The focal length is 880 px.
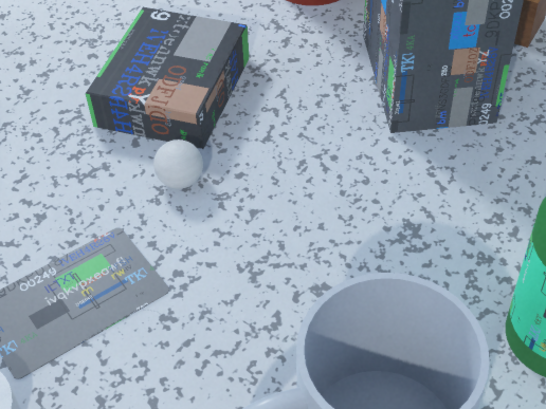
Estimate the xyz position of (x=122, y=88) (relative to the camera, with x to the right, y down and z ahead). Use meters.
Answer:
(-0.088, -0.068, 0.517)

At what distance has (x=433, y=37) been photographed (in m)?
0.474

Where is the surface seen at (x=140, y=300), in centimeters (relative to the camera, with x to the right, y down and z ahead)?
(-6.7, 4.9, 45.1)

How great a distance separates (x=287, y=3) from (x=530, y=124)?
7.57 inches

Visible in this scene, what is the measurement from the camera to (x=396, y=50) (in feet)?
1.587

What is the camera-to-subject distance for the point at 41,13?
614mm

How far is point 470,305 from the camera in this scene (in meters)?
0.444

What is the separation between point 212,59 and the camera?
53.2 centimetres

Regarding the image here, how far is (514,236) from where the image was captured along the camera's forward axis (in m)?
0.472

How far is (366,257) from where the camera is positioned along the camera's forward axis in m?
0.466

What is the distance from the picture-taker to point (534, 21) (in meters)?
0.562

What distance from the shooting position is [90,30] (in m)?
0.600

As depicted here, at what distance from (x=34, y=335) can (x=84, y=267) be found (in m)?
0.045

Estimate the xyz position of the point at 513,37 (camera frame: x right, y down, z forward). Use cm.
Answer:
(13.2, -9.2, 48.0)

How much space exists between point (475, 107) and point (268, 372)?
0.206 m
